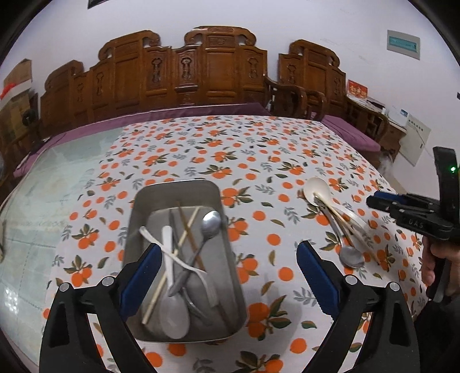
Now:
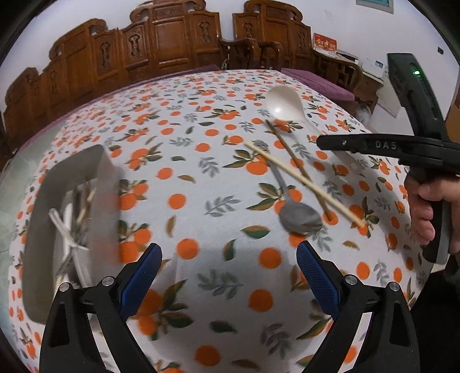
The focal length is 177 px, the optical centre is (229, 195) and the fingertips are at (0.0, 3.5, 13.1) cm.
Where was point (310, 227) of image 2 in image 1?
[356, 264]
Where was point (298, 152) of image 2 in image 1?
[346, 209]
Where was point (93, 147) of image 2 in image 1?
[199, 180]
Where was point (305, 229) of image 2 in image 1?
[353, 265]
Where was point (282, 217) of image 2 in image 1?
[340, 256]
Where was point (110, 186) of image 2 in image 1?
[223, 220]
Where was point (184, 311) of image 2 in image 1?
[284, 316]
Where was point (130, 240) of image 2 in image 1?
[239, 266]
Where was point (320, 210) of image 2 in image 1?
[361, 252]
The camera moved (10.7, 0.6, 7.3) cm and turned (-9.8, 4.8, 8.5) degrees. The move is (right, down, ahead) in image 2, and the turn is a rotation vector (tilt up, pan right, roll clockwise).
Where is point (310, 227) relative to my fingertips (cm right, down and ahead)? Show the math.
Match in image 1: (356, 264)
Lens distortion: too large to triangulate
Depth ≈ 15.4 cm
Right of the camera ≈ 7.7 cm
Down from the camera ≈ 3.1 cm
From the fingertips = (right, down, depth) - fingertips = (7.7, 3.1, 15.4) - (0.0, 3.5, 13.1) = (7.7, -0.4, 2.3) cm
Would closing now pinch that exact spot? no
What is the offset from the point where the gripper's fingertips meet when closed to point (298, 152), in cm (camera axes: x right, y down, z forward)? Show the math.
Match in image 1: (346, 209)
Lens distortion: too large to triangulate
Depth ≈ 24.3 cm
Right of the camera ≈ 10.2 cm
Down from the camera ≈ -6.4 cm
From the fingertips = (right, down, depth) - fingertips = (10.2, -6.4, 24.3) - (0.0, 3.5, 13.1) = (10.2, -9.9, 11.2) cm
Would closing now pinch that exact spot? no
